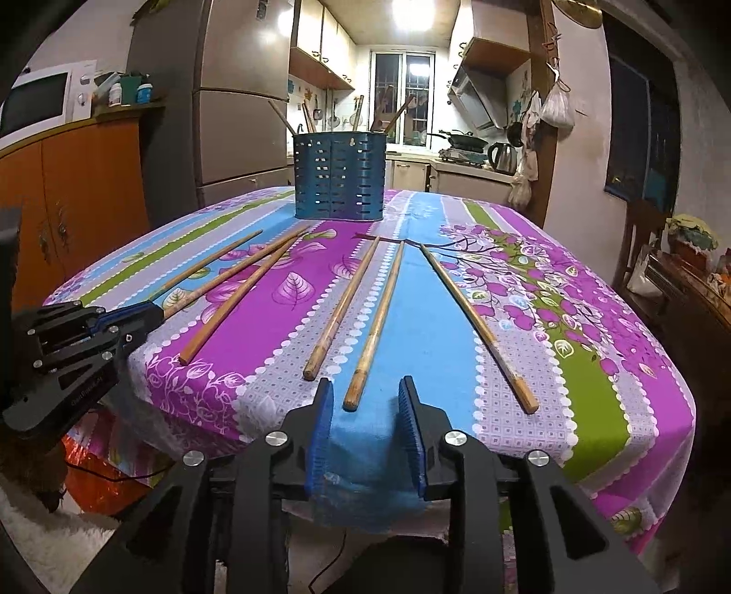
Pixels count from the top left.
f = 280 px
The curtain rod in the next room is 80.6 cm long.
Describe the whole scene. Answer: Several wooden chopsticks lie spread out on a table covered with a colorful striped and floral cloth, with a perforated blue holder standing behind them. Black robotic gripper jaws reach in from the bottom and left edges. In the background there is a kitchen with a refrigerator, cabinets, a stove and a window.
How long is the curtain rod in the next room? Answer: The curtain rod in the next room is 80.6 cm long.
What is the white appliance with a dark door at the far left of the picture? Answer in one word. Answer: Microwave
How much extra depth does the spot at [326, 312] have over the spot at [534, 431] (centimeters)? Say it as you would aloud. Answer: Nine centimetres
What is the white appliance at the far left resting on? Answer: It is resting on top of an orange-brown wooden cabinet.
